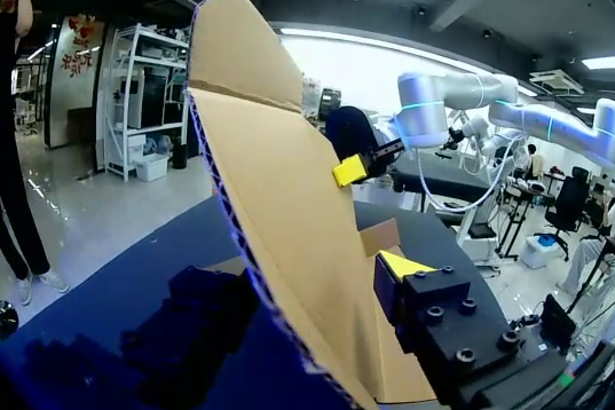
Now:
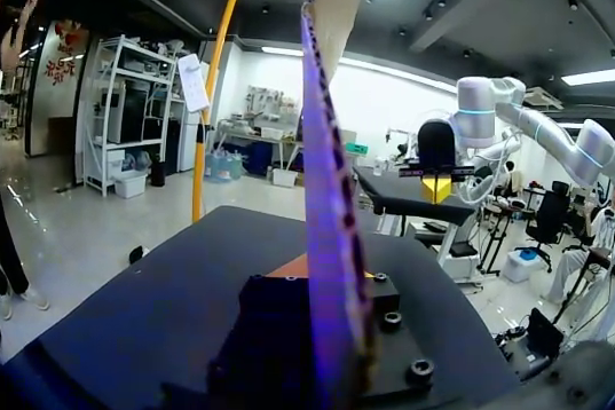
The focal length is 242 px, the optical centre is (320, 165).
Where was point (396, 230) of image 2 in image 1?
[417, 208]
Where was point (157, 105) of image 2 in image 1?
[177, 90]
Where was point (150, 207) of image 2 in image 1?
[172, 190]
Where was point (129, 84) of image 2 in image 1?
[148, 70]
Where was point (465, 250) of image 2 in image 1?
[484, 232]
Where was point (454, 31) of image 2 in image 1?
[472, 11]
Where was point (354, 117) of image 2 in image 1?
[375, 97]
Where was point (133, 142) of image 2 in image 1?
[154, 127]
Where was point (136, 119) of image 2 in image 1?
[156, 104]
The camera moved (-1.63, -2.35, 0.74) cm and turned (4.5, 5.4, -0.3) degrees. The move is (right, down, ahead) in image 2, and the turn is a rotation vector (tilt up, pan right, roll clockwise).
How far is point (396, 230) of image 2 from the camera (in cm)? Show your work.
Same point in image 1: (417, 208)
Lens distortion: too large to triangulate
Depth: about 142.8 cm
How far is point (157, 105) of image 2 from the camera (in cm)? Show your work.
Same point in image 1: (177, 90)
Lens distortion: too large to triangulate
Depth: about 304.0 cm
